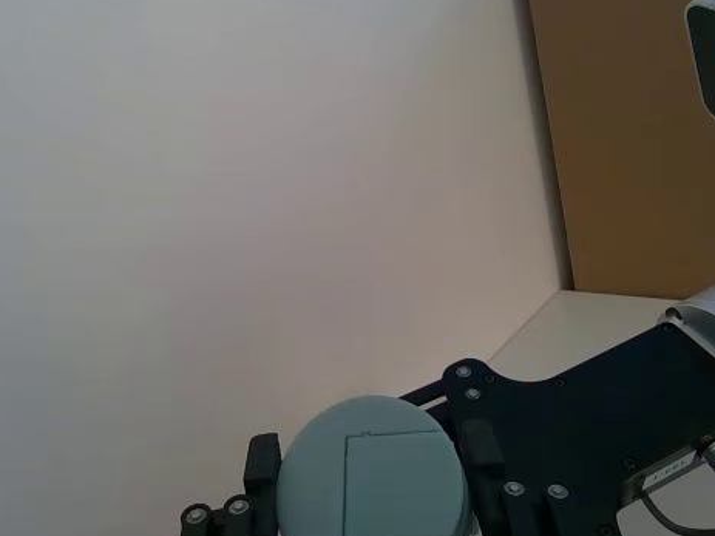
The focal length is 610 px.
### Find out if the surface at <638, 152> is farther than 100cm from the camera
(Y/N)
N

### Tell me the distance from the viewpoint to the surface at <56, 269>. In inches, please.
16.2in.

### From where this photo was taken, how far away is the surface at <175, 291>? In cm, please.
About 47.7cm from the camera.

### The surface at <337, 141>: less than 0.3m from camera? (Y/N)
N

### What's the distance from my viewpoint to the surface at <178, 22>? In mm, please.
Its depth is about 458mm.

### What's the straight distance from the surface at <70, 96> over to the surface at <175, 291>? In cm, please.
About 16.1cm apart.

